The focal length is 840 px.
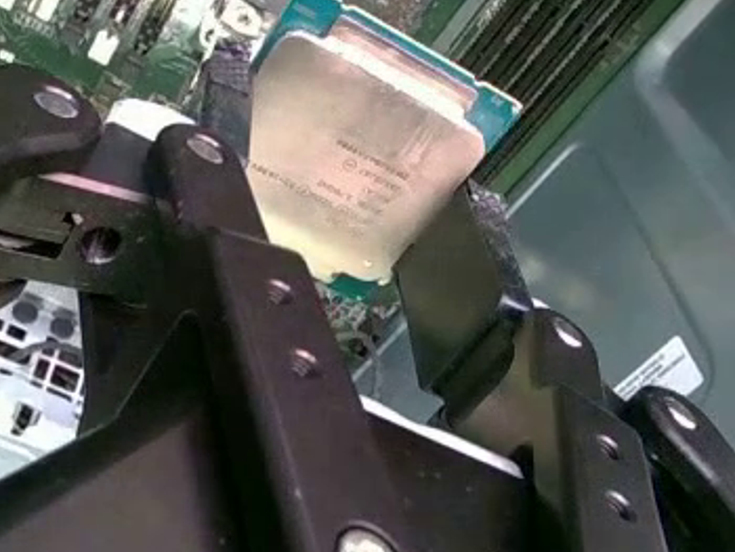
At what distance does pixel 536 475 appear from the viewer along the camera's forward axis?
95mm

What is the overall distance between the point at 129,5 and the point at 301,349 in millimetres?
201

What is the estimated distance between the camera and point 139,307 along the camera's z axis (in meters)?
0.108

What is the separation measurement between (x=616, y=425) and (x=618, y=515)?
1.7cm

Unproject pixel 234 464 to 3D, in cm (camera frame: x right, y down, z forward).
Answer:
(-1.1, 1.6, 7.1)

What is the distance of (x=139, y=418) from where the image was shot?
2.88 inches

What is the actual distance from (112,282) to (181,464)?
4.1cm

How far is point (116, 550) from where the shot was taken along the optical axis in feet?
0.198

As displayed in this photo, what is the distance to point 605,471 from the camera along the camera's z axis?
0.093 m

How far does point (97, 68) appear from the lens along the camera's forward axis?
26.5 centimetres

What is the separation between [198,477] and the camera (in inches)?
2.76

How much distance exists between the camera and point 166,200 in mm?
98

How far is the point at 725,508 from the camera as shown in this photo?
106 mm

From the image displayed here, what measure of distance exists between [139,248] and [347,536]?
52 mm

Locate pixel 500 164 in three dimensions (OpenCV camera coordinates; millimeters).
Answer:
(46, -39, 294)

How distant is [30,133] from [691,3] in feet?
0.762

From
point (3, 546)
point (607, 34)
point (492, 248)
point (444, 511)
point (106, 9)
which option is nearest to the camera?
point (3, 546)

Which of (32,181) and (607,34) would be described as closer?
(32,181)

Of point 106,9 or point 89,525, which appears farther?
point 106,9

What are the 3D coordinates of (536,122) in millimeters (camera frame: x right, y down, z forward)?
(56, -52, 284)

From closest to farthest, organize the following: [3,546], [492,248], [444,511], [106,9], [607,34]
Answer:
[3,546], [444,511], [492,248], [106,9], [607,34]

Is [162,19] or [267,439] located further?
[162,19]

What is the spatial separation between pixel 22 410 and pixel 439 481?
204 millimetres
